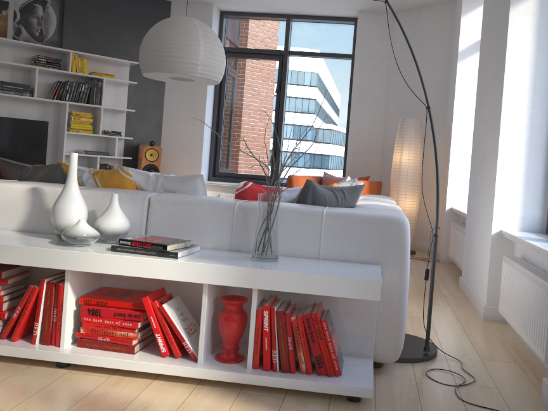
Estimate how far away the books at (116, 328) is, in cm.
245.3
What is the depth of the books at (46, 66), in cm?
654.3
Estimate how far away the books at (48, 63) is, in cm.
656.0
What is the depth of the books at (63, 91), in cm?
663.3
